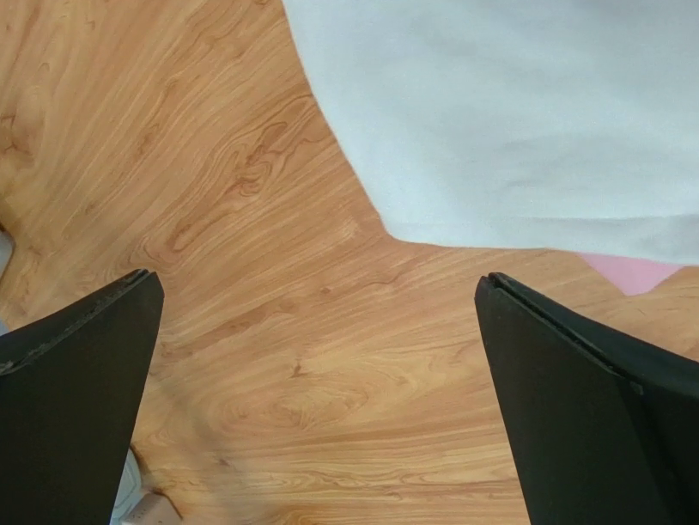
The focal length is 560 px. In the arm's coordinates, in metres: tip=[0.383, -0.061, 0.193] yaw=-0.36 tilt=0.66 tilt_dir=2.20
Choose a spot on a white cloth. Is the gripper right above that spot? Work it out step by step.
White cloth: at (589, 66)
Where the gripper would land: (512, 94)
Error right in the image ≈ 0.040 m
Error up in the image ≈ 0.034 m
Image right, in the arm's axes = (cos(yaw), sin(yaw)) = (cos(-0.36), sin(-0.36)) = (0.936, -0.352)
Image up, in the arm's axes = (-sin(yaw), cos(yaw)) = (0.352, 0.936)
Move = error right × image right + error up × image up = 0.040 × (0.936, -0.352) + 0.034 × (0.352, 0.936) = (0.049, 0.018) m
Goal = tip + move = (0.383, -0.061) + (0.049, 0.018) = (0.432, -0.043) m
Length of the move = √(0.049² + 0.018²) = 0.052 m
Lined up (within 0.02 m)? 0.052 ≥ 0.02, so no
